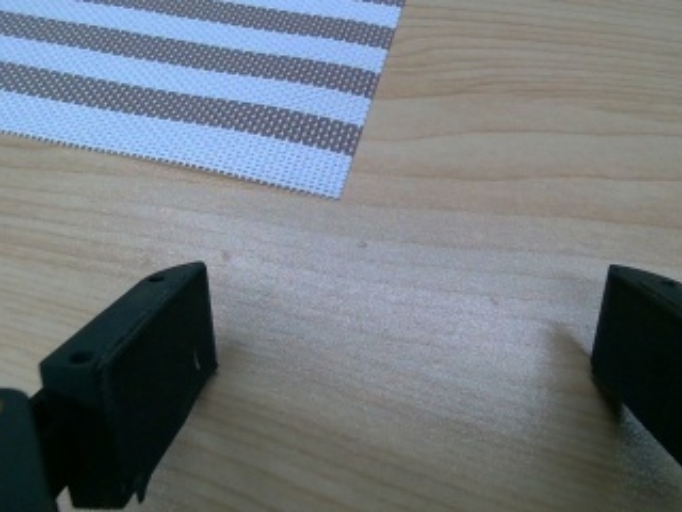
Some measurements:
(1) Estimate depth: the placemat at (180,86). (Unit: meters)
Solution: 0.144 m
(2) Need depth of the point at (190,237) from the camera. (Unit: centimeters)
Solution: 11.8 cm
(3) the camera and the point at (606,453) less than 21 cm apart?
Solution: yes
